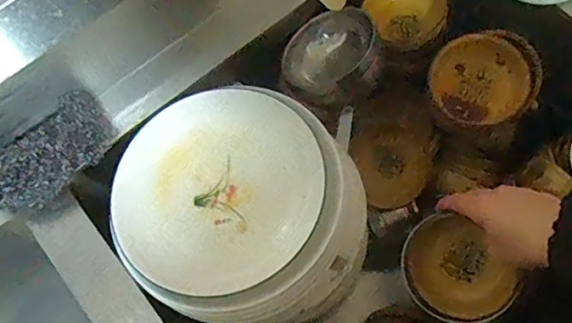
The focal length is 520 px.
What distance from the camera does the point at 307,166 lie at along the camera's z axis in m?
0.49

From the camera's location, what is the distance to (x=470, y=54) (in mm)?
572

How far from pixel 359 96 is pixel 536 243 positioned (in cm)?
26.2

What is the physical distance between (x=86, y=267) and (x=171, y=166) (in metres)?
0.12

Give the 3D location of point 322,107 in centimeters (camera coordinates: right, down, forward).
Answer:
(4.2, -6.2, 60.0)

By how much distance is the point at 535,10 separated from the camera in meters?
0.56

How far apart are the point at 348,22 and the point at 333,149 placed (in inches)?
6.96

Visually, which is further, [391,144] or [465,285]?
[391,144]

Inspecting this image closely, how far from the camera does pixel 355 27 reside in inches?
23.20

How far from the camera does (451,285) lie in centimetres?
53.7

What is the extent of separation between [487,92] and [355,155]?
0.16 m

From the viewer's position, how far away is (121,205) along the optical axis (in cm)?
50.8

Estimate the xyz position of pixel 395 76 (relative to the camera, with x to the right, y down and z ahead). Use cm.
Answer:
(12.9, -10.0, 60.8)

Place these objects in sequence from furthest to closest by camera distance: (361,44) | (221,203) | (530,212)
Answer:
(361,44) → (221,203) → (530,212)

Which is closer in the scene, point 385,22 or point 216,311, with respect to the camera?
point 216,311

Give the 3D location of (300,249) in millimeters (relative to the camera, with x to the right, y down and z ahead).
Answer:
(13, 79, 465)

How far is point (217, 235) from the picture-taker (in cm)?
49.2

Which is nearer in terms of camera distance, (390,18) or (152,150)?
(152,150)

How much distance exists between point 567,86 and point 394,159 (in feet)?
0.67

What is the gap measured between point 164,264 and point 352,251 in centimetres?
18.8

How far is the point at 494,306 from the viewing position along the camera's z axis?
0.51 metres

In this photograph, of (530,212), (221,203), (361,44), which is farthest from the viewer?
(361,44)

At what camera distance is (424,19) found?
639 millimetres
